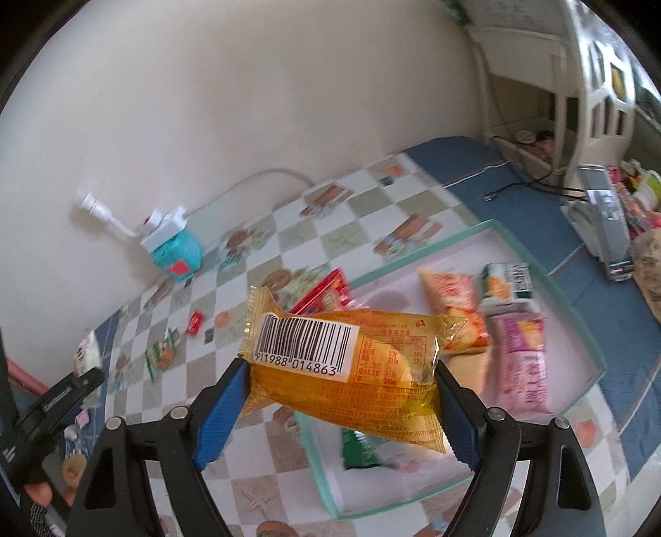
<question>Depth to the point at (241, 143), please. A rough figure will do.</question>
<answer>15 inches</answer>
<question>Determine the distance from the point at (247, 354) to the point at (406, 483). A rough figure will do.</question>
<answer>8 inches</answer>
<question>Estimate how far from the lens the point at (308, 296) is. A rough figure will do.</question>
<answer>11 inches</answer>
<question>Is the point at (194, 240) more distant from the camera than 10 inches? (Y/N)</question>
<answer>Y</answer>
